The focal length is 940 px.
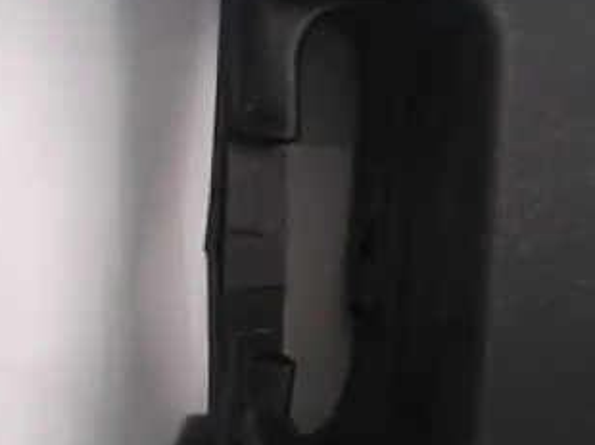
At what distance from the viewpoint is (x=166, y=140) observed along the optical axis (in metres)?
0.228

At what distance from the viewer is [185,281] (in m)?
0.231

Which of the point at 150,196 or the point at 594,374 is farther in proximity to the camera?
the point at 150,196

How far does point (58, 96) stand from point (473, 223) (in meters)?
0.099

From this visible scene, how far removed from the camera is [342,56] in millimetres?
236

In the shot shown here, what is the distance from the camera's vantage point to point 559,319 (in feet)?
0.646

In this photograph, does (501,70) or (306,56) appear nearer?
(501,70)

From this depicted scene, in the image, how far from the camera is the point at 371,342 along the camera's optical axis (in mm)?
219

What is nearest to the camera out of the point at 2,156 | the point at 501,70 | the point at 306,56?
the point at 501,70

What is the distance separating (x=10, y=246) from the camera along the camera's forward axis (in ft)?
0.711

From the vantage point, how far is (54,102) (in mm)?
219

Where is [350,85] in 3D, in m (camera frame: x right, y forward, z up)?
(0.013, 0.240, 0.034)

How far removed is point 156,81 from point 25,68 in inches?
1.20

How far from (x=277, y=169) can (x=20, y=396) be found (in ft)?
0.273

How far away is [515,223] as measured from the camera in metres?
0.193

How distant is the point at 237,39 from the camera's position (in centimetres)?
19.7

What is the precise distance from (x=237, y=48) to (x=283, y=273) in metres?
0.048

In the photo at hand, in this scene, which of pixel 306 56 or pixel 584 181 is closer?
pixel 584 181

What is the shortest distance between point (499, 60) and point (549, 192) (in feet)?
0.093

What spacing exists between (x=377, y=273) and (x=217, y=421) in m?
0.110

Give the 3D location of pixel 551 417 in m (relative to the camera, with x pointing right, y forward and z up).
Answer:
(0.052, 0.198, -0.040)

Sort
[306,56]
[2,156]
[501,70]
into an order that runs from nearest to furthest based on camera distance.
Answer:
[501,70] → [2,156] → [306,56]

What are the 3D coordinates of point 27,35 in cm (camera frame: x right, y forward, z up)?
(-6.2, 21.6, 4.3)
